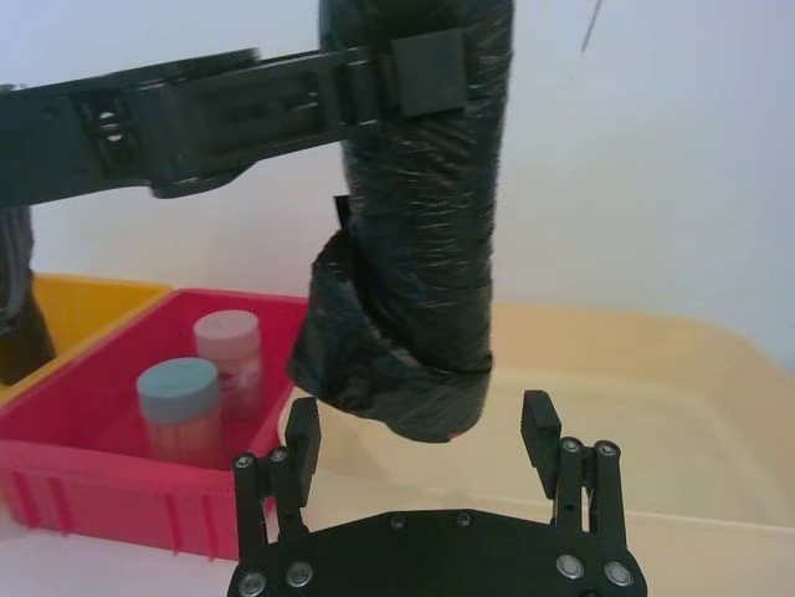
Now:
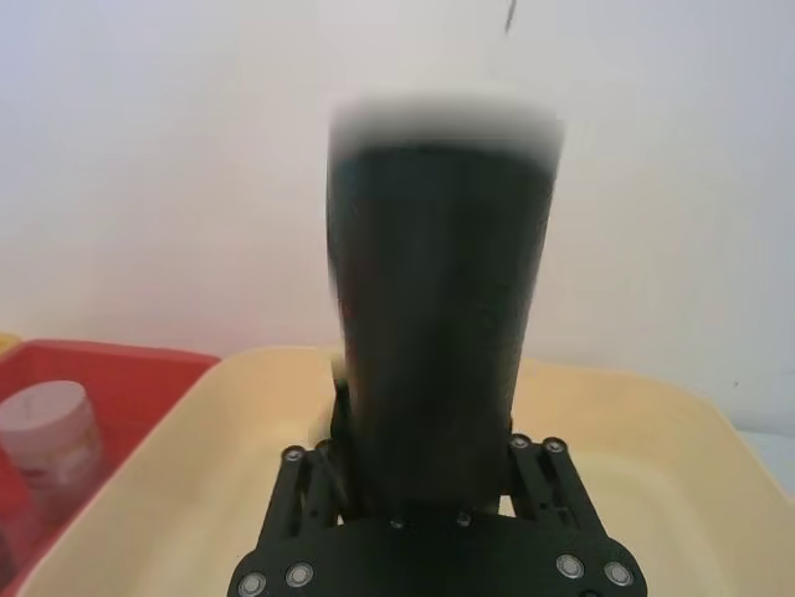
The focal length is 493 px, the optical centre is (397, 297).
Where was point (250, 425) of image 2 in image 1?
hidden
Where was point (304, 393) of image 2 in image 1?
hidden
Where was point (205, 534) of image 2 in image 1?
[349, 431]
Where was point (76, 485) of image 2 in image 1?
[249, 390]
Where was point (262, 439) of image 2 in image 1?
hidden
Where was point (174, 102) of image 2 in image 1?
hidden
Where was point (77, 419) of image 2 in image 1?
[256, 335]
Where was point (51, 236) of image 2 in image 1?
[188, 207]
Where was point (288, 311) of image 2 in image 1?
hidden
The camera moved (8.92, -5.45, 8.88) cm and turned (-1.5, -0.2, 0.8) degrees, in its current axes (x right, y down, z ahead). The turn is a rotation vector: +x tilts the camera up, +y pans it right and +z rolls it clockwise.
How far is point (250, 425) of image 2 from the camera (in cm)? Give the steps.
In image 1: hidden, so can't triangulate
Depth by eye ≈ 39.0 cm
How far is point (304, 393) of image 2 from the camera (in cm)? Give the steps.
In image 1: hidden, so can't triangulate
Depth by eye ≈ 40.5 cm
